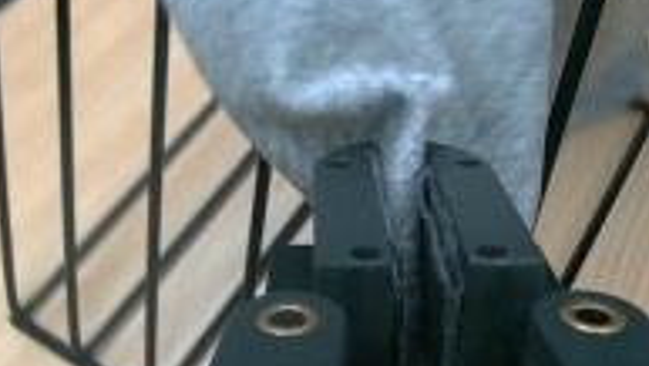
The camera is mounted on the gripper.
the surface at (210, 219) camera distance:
27.3 cm
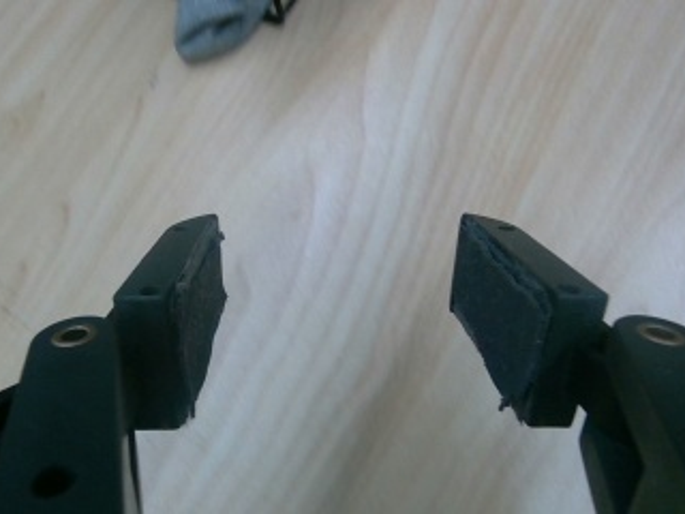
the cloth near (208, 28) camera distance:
21.9 cm
